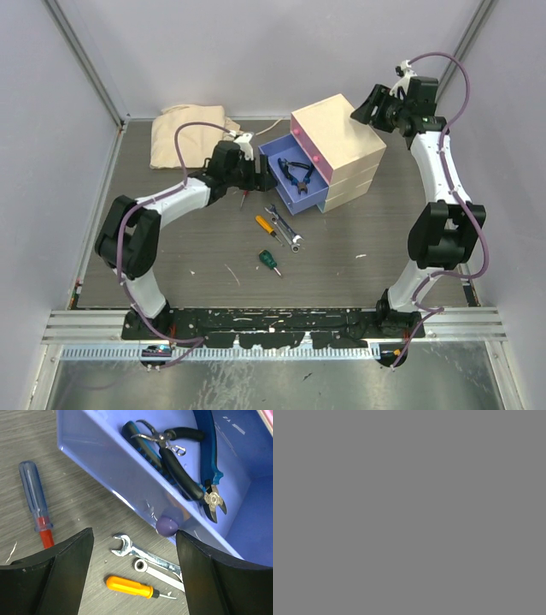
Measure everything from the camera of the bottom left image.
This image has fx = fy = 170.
est. distance the orange-handled screwdriver at (128, 586) to the spot at pixel (48, 465) (centimetres): 19.5
distance between the spot at pixel (96, 452) and the spot at pixel (180, 540) (centimetres): 8.9
the spot at pixel (243, 506)–the spot at pixel (12, 527) distance (centimetres): 29.8
d(the spot at pixel (209, 514), the spot at pixel (52, 558)) (centimetres): 17.1
more remote of the spot at pixel (180, 540) and the orange-handled screwdriver at (128, 586): orange-handled screwdriver at (128, 586)
